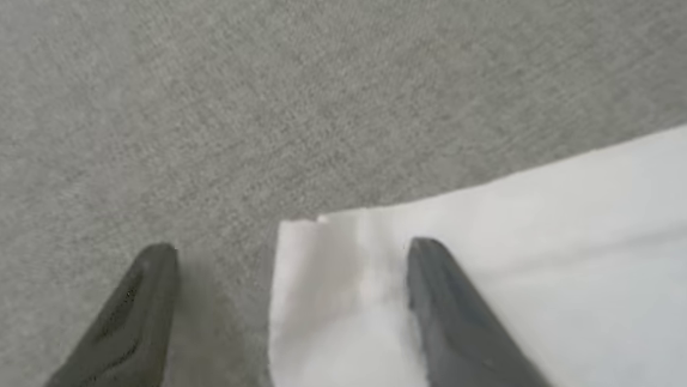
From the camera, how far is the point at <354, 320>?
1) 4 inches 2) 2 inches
1
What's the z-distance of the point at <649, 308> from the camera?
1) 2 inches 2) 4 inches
2
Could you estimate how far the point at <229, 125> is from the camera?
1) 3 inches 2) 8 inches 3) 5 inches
3
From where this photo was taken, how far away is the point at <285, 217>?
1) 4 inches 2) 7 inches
1
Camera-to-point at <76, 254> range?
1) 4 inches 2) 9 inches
1
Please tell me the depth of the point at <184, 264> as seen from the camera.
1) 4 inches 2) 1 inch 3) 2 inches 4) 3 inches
1
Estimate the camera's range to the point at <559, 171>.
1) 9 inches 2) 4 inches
2
